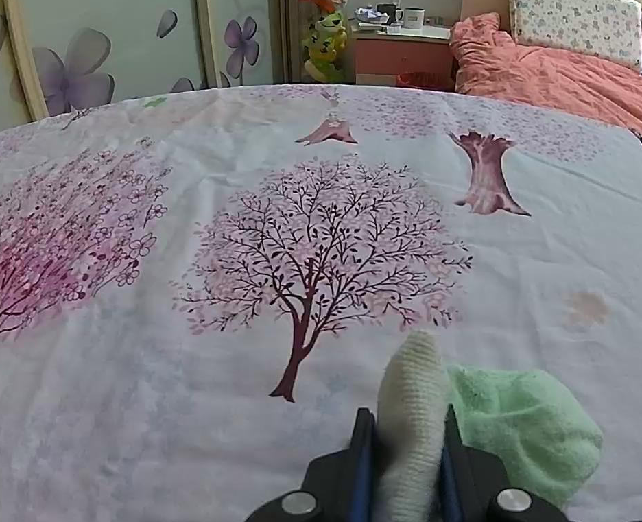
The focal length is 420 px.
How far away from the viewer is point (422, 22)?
1.711m

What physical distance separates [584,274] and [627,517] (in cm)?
11.0

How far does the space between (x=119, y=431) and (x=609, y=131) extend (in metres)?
0.385

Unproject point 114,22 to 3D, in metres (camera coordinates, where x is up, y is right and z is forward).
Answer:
(0.619, -0.556, 0.859)

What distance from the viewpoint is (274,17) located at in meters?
1.825

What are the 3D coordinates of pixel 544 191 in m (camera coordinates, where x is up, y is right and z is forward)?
(0.043, 0.122, 0.211)

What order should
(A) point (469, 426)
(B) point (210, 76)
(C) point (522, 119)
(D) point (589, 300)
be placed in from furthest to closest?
(B) point (210, 76) → (C) point (522, 119) → (D) point (589, 300) → (A) point (469, 426)

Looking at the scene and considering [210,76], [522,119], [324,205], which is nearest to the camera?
[324,205]

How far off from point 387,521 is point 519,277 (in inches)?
4.83

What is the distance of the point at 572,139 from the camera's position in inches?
10.45

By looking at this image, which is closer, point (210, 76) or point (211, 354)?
point (211, 354)

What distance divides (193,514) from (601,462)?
130mm

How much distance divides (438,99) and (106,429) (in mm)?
309

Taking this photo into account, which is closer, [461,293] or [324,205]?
[461,293]

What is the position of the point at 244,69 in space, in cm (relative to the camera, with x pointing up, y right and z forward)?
(80.5, -34.9, 163.5)

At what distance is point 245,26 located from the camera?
1.547 meters

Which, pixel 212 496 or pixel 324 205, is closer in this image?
pixel 212 496

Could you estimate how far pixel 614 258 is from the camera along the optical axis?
16.9cm

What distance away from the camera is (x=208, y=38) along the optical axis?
50.98 inches

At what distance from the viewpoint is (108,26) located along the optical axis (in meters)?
0.845

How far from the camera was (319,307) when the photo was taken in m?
0.159

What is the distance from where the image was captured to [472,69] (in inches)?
46.74

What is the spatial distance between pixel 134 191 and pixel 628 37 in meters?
2.075
